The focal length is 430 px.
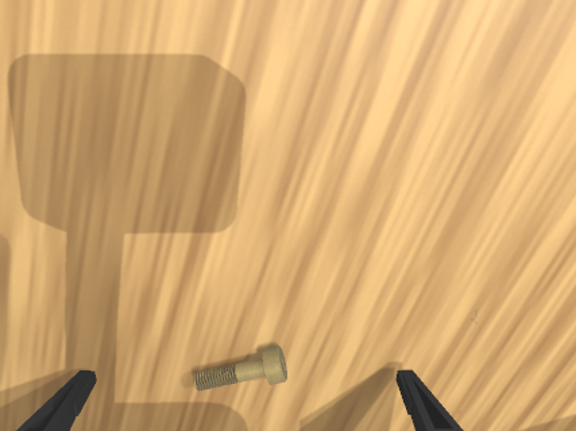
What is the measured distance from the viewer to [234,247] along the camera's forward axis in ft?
0.412

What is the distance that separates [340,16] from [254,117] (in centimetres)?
3.1

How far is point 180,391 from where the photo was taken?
0.146 m

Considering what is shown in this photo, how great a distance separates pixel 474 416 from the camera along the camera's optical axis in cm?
15.4

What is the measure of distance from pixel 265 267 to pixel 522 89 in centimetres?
8.3

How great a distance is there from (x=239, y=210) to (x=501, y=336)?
0.094m

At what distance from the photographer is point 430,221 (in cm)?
12.4

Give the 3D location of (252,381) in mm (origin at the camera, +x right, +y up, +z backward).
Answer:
(-12, -57, -145)

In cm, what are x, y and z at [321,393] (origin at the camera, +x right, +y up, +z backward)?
(1.2, -6.2, -14.8)

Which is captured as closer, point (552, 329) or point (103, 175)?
point (103, 175)

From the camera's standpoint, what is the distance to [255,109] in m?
0.111

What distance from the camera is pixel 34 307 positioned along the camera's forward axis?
132 millimetres

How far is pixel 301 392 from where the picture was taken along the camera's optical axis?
0.484 ft

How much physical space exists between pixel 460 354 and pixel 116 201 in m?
0.118

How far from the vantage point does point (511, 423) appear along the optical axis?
0.155m

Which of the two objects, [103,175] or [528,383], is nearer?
[103,175]
